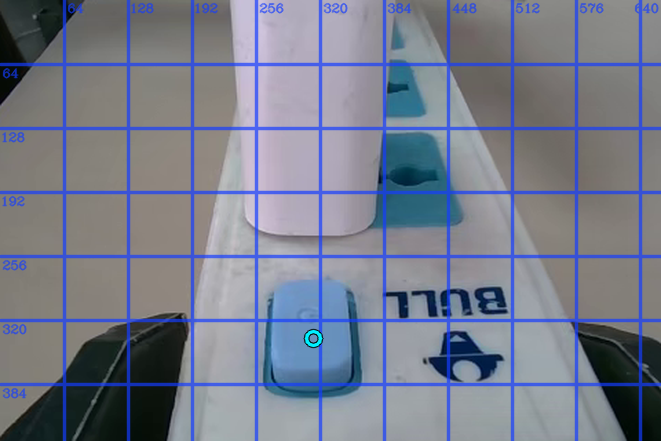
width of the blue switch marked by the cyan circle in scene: 1 centimetre
